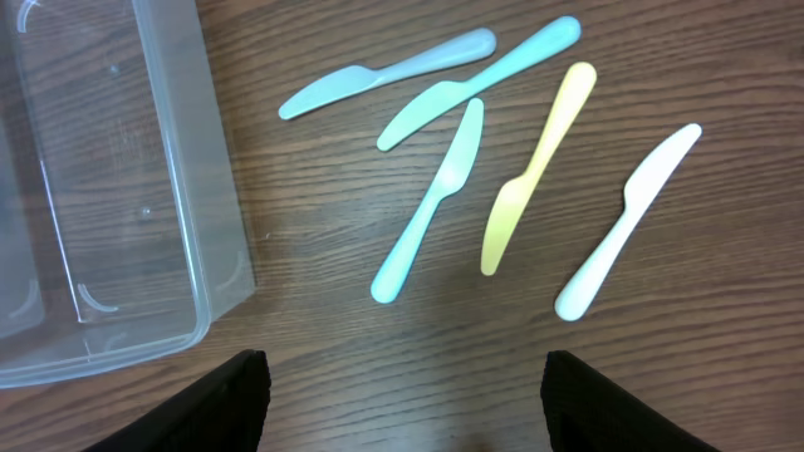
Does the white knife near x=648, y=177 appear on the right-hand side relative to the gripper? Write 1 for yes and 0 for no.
1

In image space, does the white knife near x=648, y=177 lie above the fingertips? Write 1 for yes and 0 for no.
1

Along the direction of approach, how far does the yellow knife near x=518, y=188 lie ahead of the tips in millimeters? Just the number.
219

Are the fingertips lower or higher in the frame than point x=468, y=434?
higher

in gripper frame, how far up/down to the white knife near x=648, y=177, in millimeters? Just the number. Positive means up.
-22

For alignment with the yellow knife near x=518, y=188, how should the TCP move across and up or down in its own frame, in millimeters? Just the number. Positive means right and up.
[89, -32]

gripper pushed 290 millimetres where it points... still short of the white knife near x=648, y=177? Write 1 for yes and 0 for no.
0

